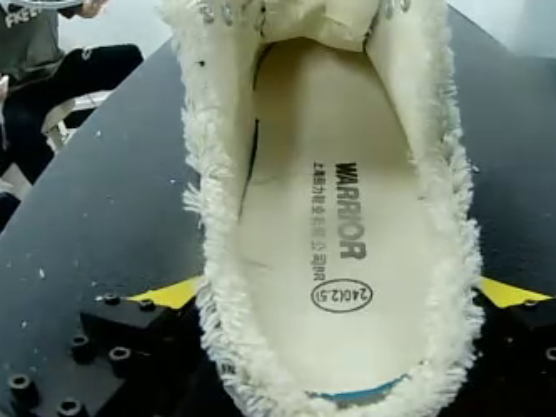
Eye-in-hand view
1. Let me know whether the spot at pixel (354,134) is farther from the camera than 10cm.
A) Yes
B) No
A
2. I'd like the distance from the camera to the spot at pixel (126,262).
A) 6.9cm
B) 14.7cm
B
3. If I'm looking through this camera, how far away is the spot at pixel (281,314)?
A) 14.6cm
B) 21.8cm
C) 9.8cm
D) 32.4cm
C
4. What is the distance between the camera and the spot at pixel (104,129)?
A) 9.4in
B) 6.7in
A
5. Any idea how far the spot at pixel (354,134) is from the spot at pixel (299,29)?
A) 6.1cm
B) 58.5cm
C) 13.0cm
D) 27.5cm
A
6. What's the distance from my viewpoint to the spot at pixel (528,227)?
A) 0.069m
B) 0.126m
B
